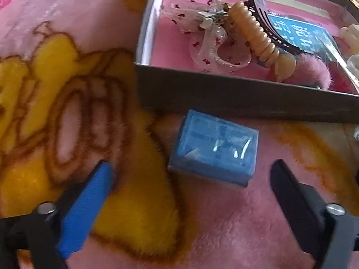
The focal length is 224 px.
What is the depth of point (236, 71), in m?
0.17
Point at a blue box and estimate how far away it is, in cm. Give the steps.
Pixel: (215, 152)
Endpoints: (207, 178), (226, 120)
Apparent size = √((226 - 207)² + (178 - 120)²) = 61 px
Physical size ≈ 3.2 cm
Distance from the camera = focal length · physical size / apparent size = 224 · 3.2 / 61 = 11.8 cm
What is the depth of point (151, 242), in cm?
10.1
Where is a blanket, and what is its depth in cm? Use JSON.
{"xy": [9, 106], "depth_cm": 12.5}
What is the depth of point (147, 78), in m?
0.12
